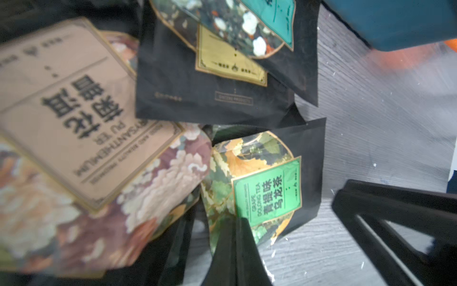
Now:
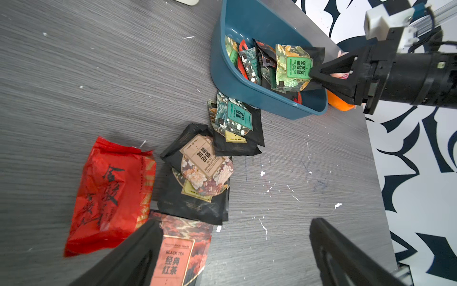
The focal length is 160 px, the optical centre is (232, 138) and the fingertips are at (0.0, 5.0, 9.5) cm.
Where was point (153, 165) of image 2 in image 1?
out of view
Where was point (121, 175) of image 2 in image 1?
out of view
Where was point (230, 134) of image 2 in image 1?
[216, 44]
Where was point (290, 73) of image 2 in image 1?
out of view
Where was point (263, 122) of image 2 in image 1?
[319, 43]
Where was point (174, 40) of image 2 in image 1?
out of view
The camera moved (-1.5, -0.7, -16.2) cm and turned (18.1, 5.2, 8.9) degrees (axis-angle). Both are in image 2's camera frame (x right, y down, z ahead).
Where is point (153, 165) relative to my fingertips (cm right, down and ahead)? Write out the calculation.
In image 1: out of view, so can't triangulate
Estimated depth ≈ 17.0 cm
Right of the camera ≈ -8.4 cm
Down from the camera ≈ 2.7 cm
Offset = (right, down, depth) - fingertips = (-8.4, 2.7, 17.0) - (0.0, 5.0, 9.5) = (-8.4, -2.3, 7.5) cm
Between the fingers? no
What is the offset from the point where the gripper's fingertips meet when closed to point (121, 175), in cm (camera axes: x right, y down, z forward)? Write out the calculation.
In image 1: out of view, so can't triangulate
Estimated depth ≈ 14.2 cm
Right of the camera ≈ -9.9 cm
Down from the camera ≈ 3.1 cm
Offset = (right, down, depth) - fingertips = (-9.9, 3.1, 14.2) - (0.0, 5.0, 9.5) = (-9.9, -1.9, 4.7) cm
Between the fingers? no
